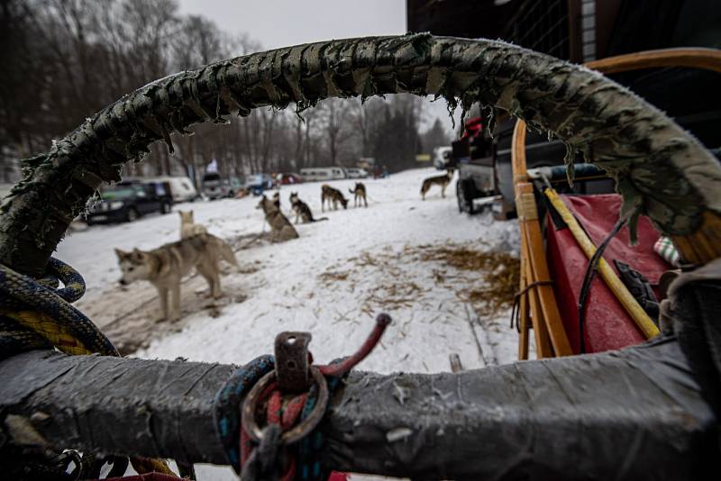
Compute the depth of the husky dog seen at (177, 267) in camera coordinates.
Approximately 231.7 cm.
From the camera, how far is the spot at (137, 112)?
Approximately 43.3 cm.
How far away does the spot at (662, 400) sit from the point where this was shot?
Approximately 30.5 cm.
